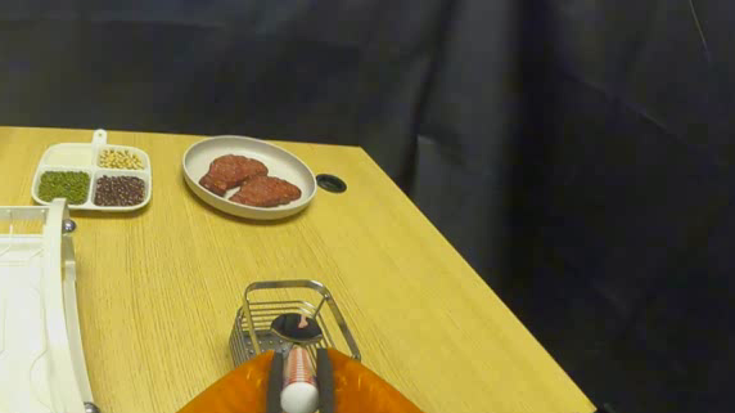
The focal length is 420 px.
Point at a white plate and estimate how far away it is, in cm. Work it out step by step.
Location: (213, 147)
Opposite edges: (182, 159), (312, 196)
Span in pixels = √((312 - 182)² + (196 - 159)²) = 135 px
True span ≈ 19.5 cm
Distance from the camera = focal length · true span / span in pixels = 420 · 19.5 / 135 = 60.7 cm
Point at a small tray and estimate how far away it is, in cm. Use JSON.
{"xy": [71, 157], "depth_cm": 50.9}
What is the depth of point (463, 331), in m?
0.419
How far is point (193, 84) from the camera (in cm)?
80.1
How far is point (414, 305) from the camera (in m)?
0.449
